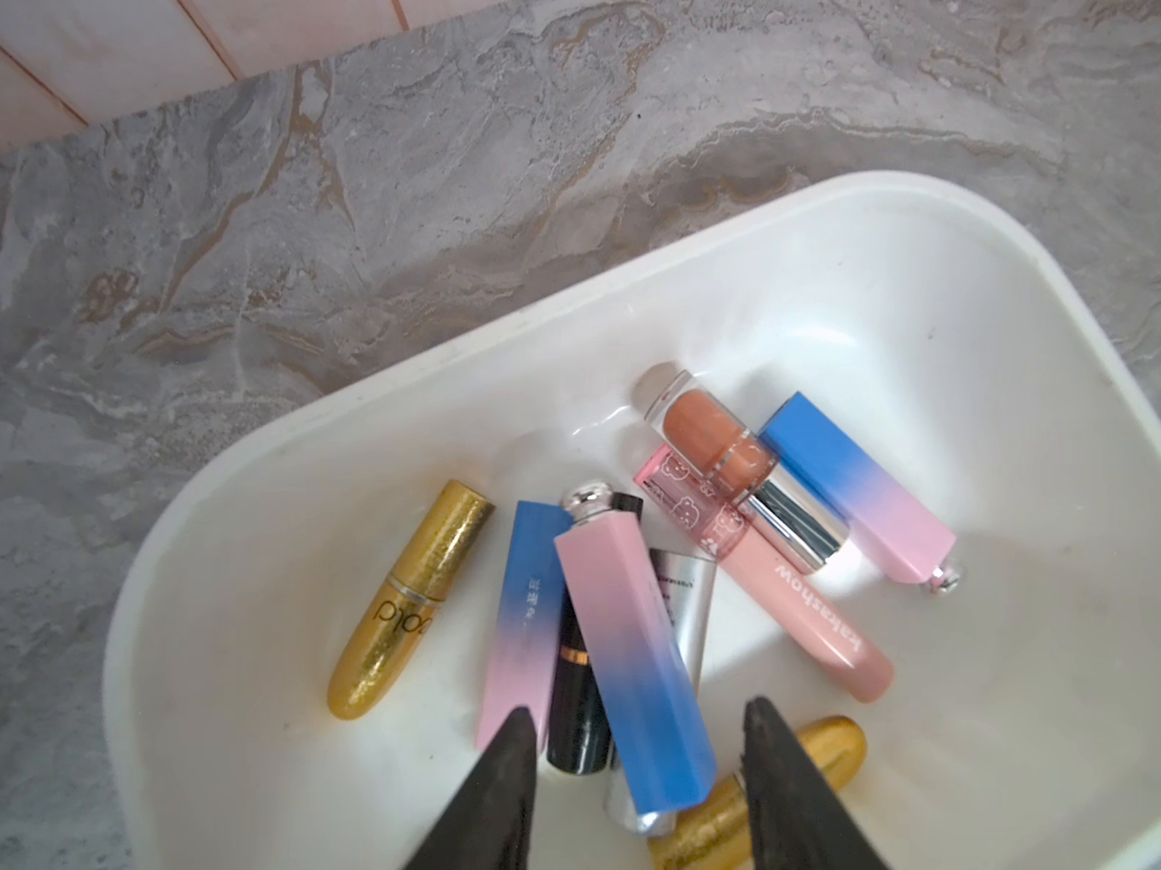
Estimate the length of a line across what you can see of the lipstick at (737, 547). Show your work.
Actual size ~ 10.5 cm
Edges: (648, 460), (884, 691)
Apparent size = sqrt((884 - 648)**2 + (691 - 460)**2) = 330 px
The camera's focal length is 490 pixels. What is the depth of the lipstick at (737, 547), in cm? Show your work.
Distance = focal length * actual size / apparent size = 490 * 10.5 / 330 = 15.6 cm
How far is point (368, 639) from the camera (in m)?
0.151
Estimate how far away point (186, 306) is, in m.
0.182
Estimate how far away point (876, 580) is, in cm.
17.5
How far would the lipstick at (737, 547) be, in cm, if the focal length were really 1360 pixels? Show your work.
Distance = focal length * actual size / apparent size = 1360 * 10.5 / 330 = 43.3 cm
